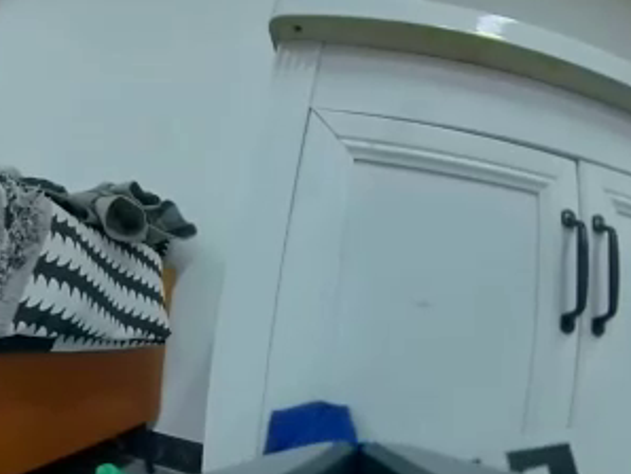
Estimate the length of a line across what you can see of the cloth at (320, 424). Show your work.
True size ≈ 6.8 cm
Edges: (267, 431), (353, 420)
Size in pixels = √((353 - 267)² + (431 - 420)²) = 87 px
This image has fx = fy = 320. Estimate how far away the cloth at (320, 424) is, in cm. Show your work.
Distance from the camera = focal length × true size / size in pixels = 320 × 6.8 / 87 = 25.0 cm
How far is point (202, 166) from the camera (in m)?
0.78
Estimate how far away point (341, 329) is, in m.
0.27
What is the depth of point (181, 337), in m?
0.73
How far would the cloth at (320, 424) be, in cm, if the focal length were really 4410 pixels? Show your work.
Distance from the camera = focal length × true size / size in pixels = 4410 × 6.8 / 87 = 344.7 cm
